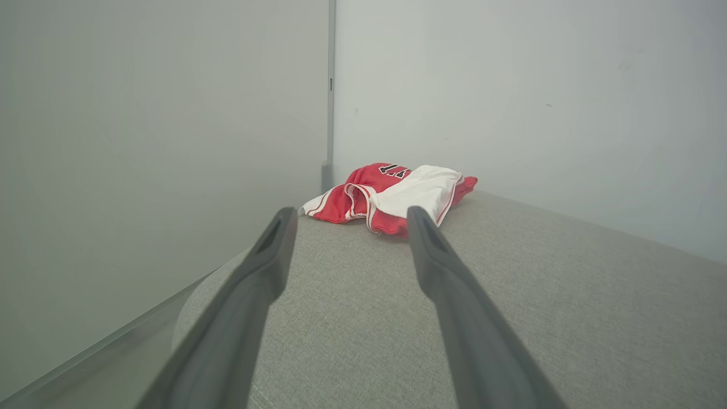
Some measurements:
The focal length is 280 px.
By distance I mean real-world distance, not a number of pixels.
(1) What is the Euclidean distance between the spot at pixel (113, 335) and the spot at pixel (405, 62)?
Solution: About 96.1 cm
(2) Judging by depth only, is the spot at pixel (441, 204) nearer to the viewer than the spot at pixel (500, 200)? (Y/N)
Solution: Y
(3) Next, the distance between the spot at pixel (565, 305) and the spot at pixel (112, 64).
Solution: About 73.5 cm
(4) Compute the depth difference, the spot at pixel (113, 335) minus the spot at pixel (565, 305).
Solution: About 30.2 cm
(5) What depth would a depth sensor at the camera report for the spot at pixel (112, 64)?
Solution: About 44.7 cm
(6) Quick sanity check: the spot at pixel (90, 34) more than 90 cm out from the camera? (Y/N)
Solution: N
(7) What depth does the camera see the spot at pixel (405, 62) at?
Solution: About 75.2 cm
